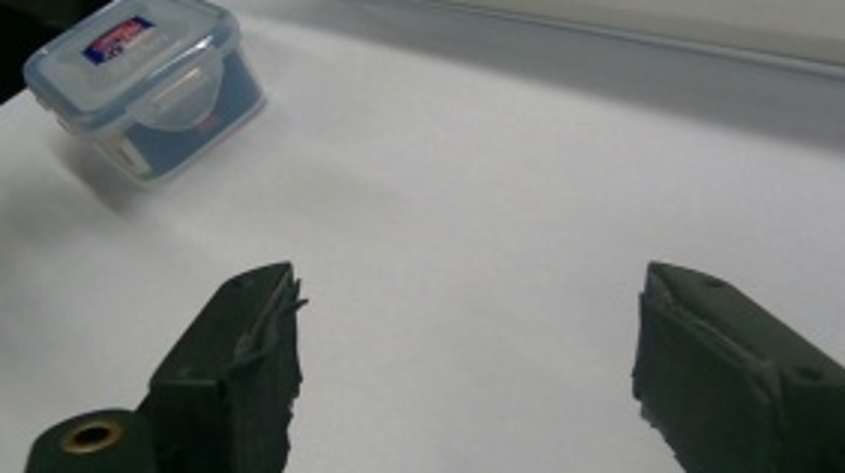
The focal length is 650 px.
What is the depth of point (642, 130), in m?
0.25
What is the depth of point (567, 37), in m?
0.30
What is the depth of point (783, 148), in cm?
22.2
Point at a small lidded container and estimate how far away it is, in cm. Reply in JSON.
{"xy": [148, 82], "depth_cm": 29.6}
